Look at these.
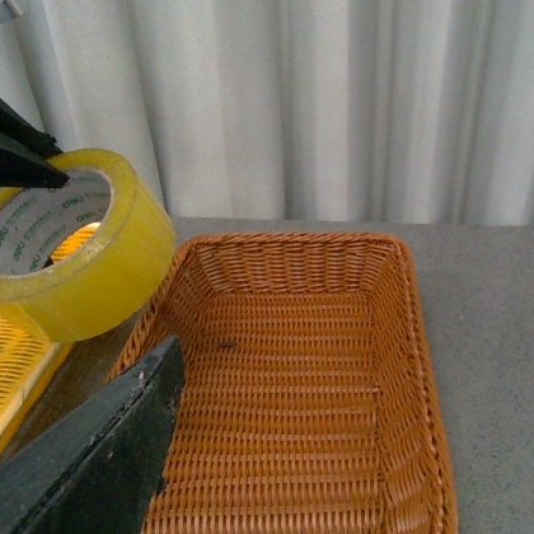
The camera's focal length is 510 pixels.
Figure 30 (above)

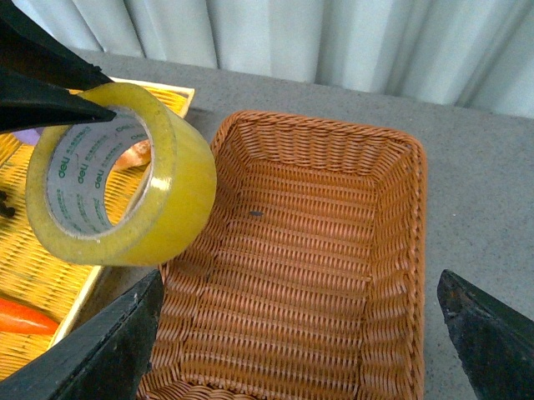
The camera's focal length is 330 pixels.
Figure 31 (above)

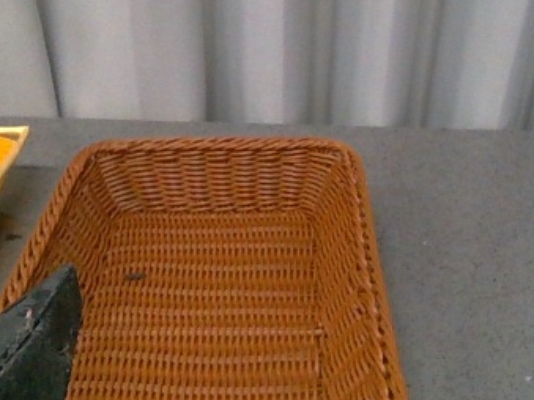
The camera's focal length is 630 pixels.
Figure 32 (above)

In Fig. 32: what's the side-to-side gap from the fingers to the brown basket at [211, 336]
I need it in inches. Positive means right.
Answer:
-2.1
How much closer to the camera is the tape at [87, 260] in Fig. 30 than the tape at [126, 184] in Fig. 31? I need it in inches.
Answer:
7.0
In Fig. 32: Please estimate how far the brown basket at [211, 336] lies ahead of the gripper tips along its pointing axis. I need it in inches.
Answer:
9.0
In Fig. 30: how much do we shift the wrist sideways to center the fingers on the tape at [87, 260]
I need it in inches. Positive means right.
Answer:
-5.5
